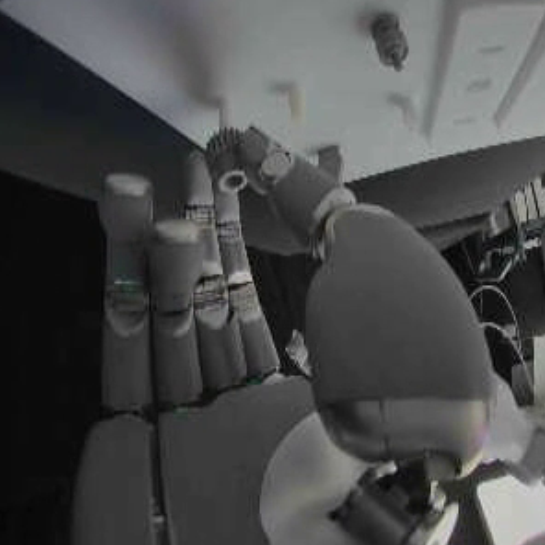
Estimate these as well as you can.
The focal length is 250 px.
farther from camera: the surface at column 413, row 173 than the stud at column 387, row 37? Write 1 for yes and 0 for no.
1
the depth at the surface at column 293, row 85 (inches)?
4.6 inches
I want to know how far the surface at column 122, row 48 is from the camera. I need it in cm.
8.0 centimetres
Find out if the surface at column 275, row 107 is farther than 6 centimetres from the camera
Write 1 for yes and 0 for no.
1
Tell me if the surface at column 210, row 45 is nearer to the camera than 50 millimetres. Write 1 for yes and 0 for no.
0
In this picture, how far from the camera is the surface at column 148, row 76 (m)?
0.098 metres
